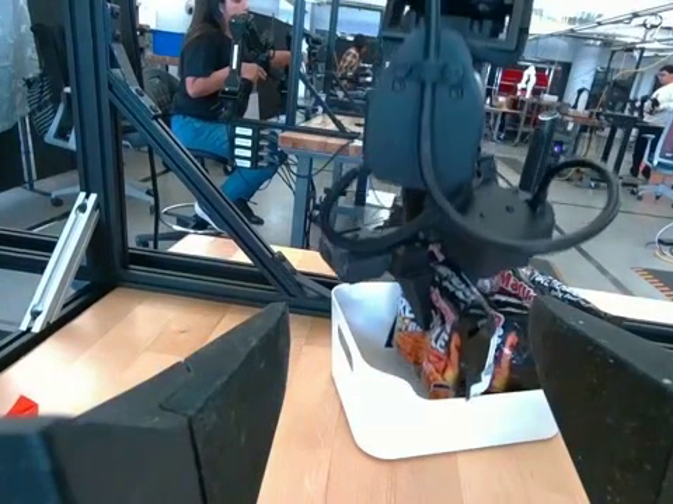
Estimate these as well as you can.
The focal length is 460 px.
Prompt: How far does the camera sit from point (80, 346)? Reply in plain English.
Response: Depth: 42.6 centimetres.

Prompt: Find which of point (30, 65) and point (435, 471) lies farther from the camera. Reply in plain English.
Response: Point (30, 65), it's more distant.

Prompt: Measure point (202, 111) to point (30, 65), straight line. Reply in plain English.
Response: The distance is about 152.1 centimetres.

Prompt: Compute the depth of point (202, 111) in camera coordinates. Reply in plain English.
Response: Maybe 201.3 centimetres.

